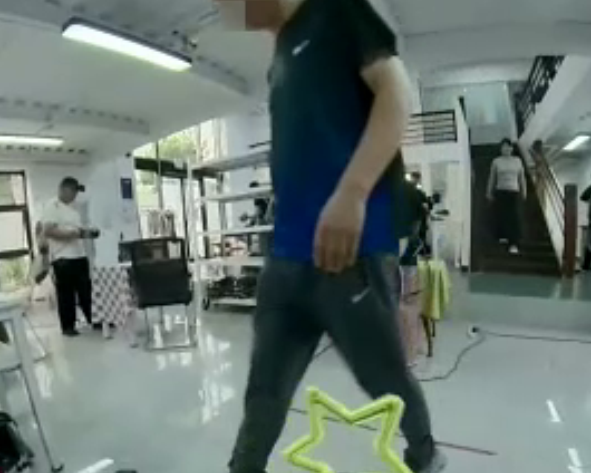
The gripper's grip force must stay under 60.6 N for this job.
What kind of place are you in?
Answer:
I'm in a bright indoor room with a shiny pale floor, shelving and a staircase at the back.
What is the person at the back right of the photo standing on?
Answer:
The person at the back right is on the staircase.
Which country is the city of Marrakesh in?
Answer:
Morocco
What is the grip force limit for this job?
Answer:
60.6 N
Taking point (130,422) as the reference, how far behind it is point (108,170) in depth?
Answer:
Close to 4.37m.
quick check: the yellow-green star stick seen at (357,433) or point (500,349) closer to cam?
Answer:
The yellow-green star stick seen at (357,433), it seems.
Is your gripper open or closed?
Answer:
I can't tell, because no gripper fingers are clearly visible in this photo.
